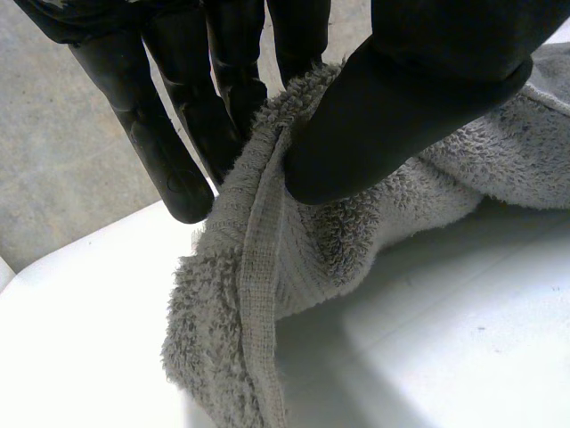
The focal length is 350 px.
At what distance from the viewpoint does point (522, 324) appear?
0.509 feet

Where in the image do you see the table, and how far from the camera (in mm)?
[463, 349], 155 mm

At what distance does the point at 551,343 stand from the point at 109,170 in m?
0.637

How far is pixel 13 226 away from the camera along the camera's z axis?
58.0 centimetres

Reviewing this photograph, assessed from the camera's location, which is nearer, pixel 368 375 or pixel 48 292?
pixel 368 375

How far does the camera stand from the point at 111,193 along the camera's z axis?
0.618 m

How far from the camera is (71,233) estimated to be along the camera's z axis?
61.2 centimetres

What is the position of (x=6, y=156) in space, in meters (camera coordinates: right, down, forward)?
(-0.443, -0.096, 0.550)

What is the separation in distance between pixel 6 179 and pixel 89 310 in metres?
0.352

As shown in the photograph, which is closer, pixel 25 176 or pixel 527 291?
pixel 527 291

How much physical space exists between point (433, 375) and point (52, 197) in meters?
0.642

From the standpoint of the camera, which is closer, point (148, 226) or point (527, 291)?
point (527, 291)

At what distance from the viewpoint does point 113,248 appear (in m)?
0.508

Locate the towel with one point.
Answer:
[356,232]

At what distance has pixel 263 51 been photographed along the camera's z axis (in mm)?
639

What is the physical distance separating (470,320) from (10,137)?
2.189 feet

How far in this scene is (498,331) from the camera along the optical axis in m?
0.156

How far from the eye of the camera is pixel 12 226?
58.0 cm

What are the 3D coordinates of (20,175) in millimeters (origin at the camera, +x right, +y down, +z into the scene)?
(-432, -68, 563)
